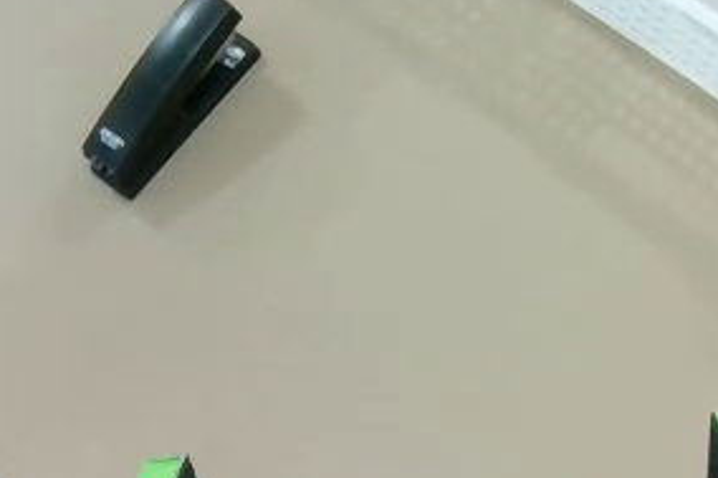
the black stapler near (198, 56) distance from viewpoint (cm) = 48.7
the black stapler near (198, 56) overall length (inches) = 4.6
